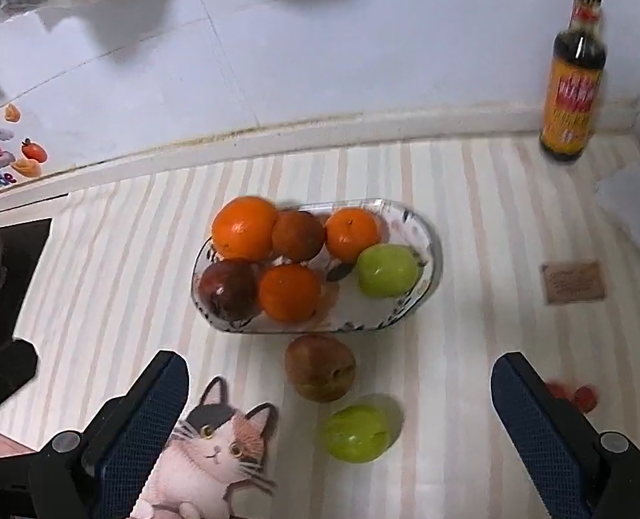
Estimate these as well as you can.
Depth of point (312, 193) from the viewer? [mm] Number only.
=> 531
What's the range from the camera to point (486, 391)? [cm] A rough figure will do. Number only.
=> 36
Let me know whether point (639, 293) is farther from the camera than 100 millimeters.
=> Yep.
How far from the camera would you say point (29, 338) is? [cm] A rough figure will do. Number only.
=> 53
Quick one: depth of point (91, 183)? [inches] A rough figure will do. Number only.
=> 26
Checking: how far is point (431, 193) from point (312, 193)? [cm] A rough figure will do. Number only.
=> 15
